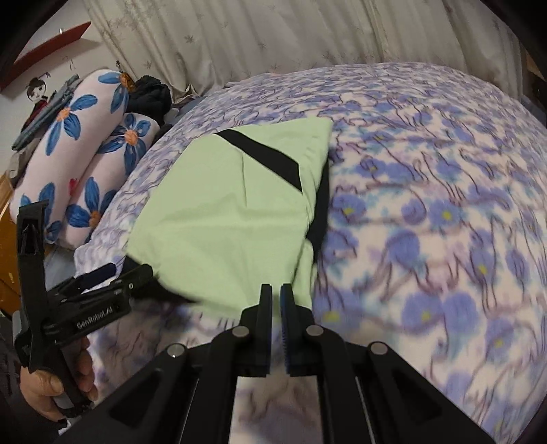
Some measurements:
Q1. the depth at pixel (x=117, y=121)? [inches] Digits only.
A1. 19.8

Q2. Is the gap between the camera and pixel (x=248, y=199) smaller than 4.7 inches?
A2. nope

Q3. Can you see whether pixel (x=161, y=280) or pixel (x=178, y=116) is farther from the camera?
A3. pixel (x=178, y=116)

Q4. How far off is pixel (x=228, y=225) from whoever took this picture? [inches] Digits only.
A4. 8.8

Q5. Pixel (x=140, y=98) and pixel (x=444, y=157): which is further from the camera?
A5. pixel (x=140, y=98)

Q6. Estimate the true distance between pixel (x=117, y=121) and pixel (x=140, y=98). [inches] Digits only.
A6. 9.9

